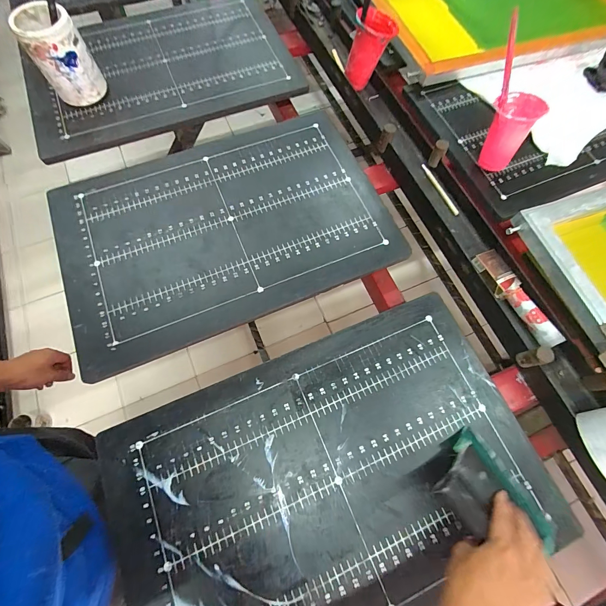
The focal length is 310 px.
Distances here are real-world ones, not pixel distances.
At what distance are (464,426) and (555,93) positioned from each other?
873 mm

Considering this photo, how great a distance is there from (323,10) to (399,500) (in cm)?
109.3

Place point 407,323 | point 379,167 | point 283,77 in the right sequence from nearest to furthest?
point 407,323 → point 379,167 → point 283,77

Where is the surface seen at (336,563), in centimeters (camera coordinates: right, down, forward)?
(4.4, 34.8, 41.4)

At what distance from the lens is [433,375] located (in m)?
0.503

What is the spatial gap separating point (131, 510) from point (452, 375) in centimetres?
51.7

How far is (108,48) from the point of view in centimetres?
81.7

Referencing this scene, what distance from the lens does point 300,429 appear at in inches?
18.48

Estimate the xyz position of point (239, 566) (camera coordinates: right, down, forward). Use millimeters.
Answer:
(-84, 350, 411)

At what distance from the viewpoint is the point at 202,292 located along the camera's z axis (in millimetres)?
544

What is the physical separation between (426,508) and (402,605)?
0.383 feet

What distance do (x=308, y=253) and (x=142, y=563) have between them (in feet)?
1.712

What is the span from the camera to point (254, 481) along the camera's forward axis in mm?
445

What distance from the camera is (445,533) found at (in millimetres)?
429

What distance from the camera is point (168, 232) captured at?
58.5 cm

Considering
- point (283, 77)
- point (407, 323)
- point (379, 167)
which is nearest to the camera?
point (407, 323)

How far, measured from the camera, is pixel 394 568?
0.415m

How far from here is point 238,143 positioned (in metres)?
0.677

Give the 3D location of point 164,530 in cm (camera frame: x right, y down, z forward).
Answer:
(-19.0, 31.2, 42.4)

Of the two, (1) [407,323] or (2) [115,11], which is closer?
(1) [407,323]

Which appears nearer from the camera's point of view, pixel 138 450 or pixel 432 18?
pixel 138 450

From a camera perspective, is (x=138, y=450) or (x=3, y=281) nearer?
(x=138, y=450)

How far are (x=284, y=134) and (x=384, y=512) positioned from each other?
0.724 meters
